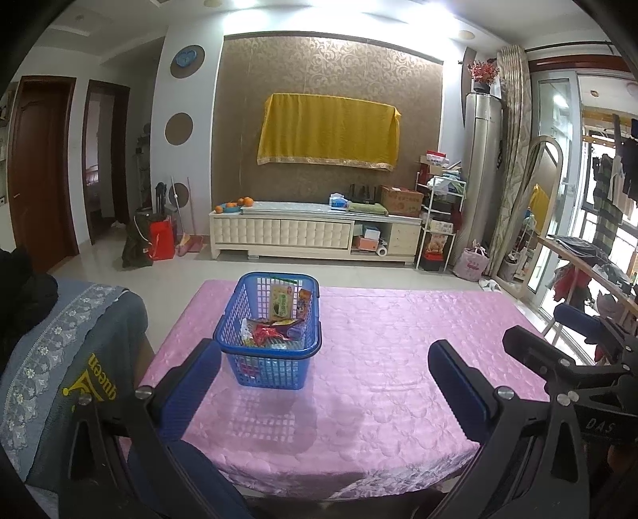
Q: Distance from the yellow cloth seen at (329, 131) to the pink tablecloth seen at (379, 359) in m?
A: Between the pink tablecloth seen at (379, 359) and the yellow cloth seen at (329, 131), the distance is 1.84 m.
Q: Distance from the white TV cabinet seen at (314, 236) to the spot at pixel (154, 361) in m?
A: Between the spot at pixel (154, 361) and the white TV cabinet seen at (314, 236), the distance is 1.56 m.
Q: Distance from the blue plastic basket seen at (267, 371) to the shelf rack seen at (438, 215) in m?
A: Between the shelf rack seen at (438, 215) and the blue plastic basket seen at (267, 371), the distance is 1.90 m.
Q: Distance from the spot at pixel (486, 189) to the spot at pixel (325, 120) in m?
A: Between the spot at pixel (325, 120) and the spot at pixel (486, 189), the distance is 1.50 m.
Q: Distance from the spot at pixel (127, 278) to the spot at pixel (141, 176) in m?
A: Between the spot at pixel (141, 176) and the spot at pixel (127, 278), the distance is 1.98 m.
